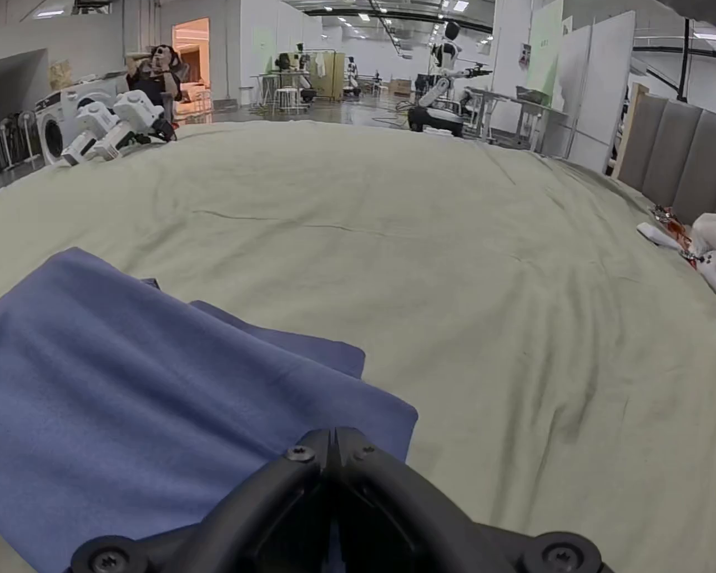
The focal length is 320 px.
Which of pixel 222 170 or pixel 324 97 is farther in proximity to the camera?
pixel 324 97

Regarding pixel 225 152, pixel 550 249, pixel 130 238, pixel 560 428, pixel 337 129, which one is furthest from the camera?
pixel 337 129

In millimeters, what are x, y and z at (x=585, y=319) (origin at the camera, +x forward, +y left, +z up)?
(223, -193, -26)

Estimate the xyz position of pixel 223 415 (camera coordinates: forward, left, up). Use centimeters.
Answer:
(11.9, 5.7, -5.5)

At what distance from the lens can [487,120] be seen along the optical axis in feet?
11.296

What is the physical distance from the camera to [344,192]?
1.280 ft

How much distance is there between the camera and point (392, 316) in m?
0.208

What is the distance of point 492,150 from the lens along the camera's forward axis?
0.791 m

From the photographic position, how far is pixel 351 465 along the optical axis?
74 mm

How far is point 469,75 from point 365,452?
4.257 meters

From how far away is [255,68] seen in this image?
17.266ft

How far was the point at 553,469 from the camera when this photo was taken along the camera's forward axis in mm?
123

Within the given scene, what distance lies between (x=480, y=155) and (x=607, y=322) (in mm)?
608

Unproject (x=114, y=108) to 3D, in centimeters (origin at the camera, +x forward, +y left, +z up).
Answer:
(58.9, 64.3, 48.7)

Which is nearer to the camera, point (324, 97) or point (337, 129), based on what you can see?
point (337, 129)

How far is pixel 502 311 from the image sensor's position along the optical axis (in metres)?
0.223

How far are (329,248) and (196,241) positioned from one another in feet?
0.412

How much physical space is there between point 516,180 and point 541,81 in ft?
11.935

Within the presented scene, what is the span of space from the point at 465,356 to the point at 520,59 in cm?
601.7

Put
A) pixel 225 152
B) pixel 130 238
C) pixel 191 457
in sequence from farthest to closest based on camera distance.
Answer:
pixel 225 152 > pixel 130 238 > pixel 191 457

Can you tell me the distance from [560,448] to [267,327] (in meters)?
0.185

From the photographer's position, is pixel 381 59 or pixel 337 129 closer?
pixel 337 129

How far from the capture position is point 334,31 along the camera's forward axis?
5.176 metres
